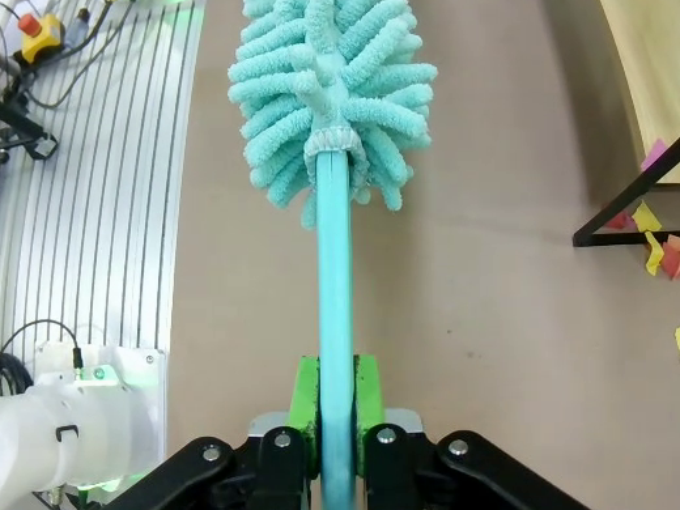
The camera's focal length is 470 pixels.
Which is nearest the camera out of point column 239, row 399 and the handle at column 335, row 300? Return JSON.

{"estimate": "handle at column 335, row 300"}

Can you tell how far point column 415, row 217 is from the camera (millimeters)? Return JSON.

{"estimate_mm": 433}

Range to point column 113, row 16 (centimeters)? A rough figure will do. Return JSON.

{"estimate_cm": 73}

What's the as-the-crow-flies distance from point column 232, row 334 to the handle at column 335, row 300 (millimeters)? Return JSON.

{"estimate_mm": 333}

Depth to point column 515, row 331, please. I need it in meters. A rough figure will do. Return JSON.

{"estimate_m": 0.40}

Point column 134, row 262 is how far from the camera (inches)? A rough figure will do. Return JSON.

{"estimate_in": 25}

